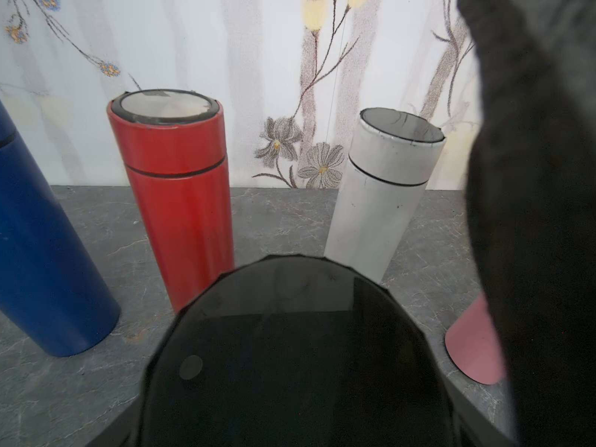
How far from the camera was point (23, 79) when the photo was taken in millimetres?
359

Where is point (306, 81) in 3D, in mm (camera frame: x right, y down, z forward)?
(15, -228, 427)

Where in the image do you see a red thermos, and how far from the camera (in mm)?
[178, 200], 154 mm

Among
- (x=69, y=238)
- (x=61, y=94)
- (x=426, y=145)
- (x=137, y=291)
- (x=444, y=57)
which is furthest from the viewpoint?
(x=444, y=57)

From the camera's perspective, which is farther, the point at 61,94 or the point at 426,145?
the point at 61,94

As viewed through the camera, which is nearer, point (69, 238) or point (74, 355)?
point (69, 238)

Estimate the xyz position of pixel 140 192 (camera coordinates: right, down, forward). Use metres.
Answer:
(-0.098, -0.018, 0.158)

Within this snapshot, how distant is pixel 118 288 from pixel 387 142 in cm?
32.7

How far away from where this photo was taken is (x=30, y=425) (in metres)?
0.207

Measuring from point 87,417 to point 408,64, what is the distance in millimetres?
598

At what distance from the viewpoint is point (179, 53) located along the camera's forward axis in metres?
0.377

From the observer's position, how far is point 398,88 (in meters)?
0.454

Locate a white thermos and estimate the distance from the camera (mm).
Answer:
(376, 200), 179 mm

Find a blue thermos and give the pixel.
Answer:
[12,239]

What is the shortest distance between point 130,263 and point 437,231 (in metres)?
0.492

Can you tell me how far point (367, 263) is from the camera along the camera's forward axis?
217mm

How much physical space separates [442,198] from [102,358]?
617 millimetres

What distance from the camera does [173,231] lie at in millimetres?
168

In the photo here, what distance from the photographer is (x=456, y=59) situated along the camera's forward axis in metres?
0.440

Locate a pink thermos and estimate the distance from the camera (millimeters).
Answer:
[472,344], 254 millimeters

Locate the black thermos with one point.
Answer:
(290, 367)

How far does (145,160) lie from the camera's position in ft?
0.461
